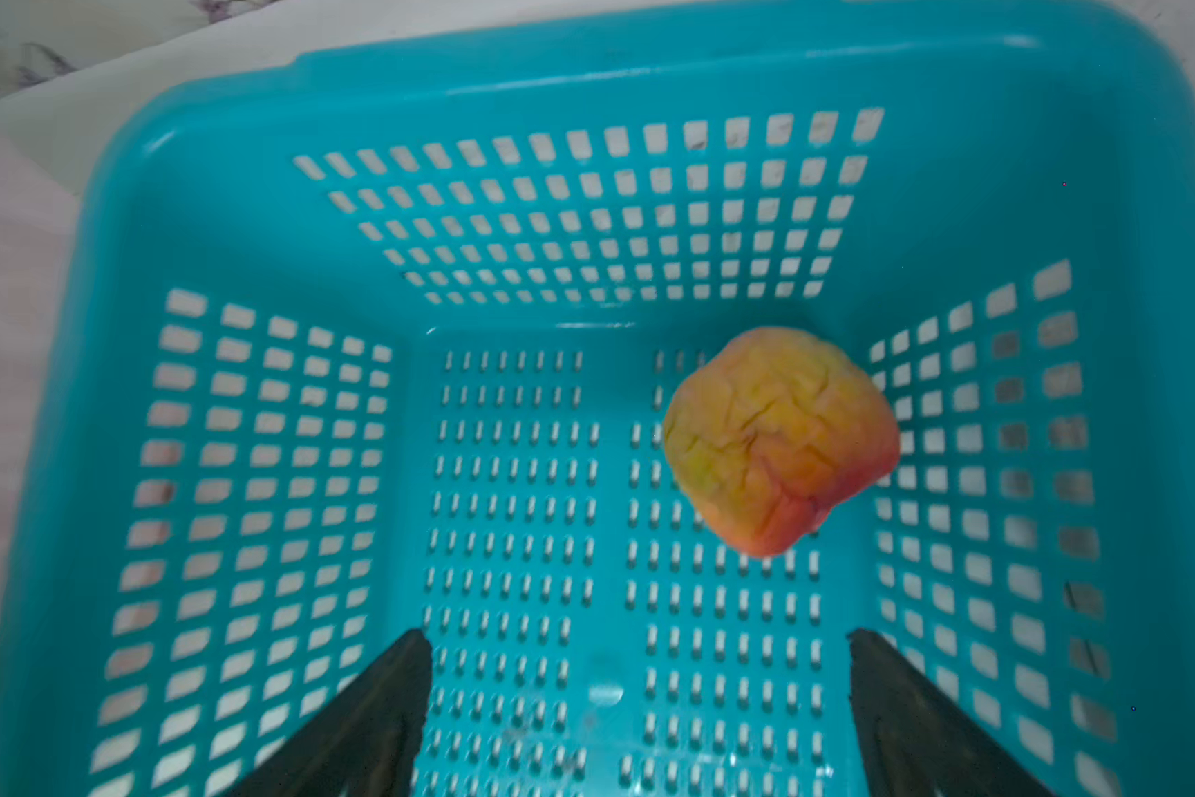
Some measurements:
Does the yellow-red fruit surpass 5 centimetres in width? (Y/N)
Y.
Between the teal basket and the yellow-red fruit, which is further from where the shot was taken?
The teal basket.
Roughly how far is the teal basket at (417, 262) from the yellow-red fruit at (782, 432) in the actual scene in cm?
Around 14.7 centimetres.
